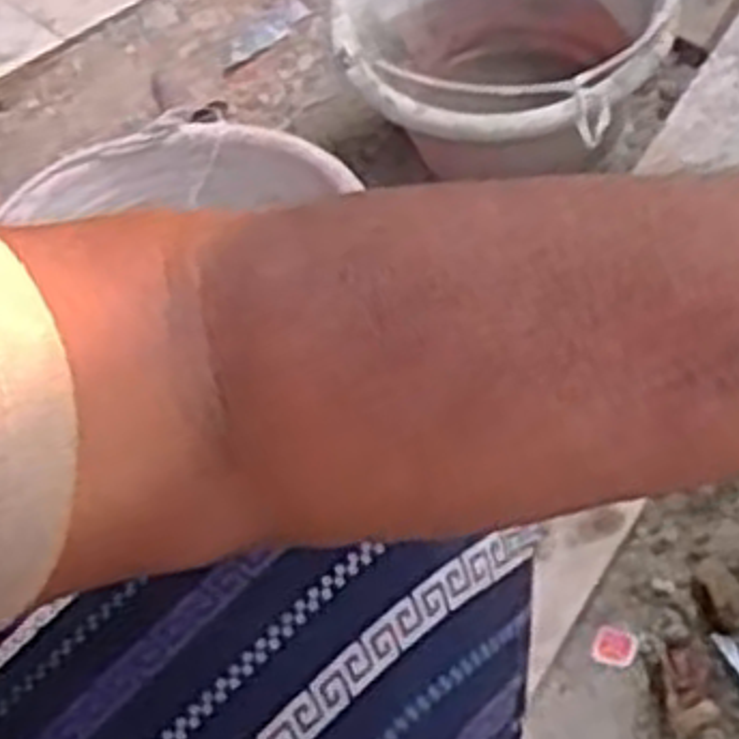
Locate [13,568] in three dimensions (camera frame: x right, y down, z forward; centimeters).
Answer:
(-7.7, 4.3, 31.1)

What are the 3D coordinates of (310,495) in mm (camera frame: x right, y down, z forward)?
(-14, 30, 344)

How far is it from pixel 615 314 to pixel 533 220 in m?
0.031

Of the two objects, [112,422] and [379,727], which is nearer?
[112,422]

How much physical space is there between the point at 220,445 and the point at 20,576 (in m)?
0.054

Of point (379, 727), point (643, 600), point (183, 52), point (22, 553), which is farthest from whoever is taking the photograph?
point (183, 52)

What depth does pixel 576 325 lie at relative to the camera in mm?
317

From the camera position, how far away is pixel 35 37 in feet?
4.200

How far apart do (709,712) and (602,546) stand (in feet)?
0.376

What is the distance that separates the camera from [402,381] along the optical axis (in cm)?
32.6

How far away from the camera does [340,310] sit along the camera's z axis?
1.088 feet

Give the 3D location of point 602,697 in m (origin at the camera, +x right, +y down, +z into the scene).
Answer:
(0.138, 0.192, 0.845)

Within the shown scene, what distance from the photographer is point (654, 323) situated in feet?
1.020

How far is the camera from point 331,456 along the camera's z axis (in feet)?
1.095

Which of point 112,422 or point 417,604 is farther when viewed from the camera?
point 417,604

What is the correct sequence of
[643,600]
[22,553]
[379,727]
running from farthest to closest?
[643,600] > [379,727] > [22,553]

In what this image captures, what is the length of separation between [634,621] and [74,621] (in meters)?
0.480

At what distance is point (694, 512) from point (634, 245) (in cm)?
59.7

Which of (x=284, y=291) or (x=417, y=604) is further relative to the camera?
(x=417, y=604)

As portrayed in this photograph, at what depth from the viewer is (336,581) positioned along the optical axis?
454 millimetres

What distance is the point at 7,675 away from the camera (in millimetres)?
468

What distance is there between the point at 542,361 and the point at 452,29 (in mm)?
835

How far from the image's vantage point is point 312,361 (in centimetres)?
33.0
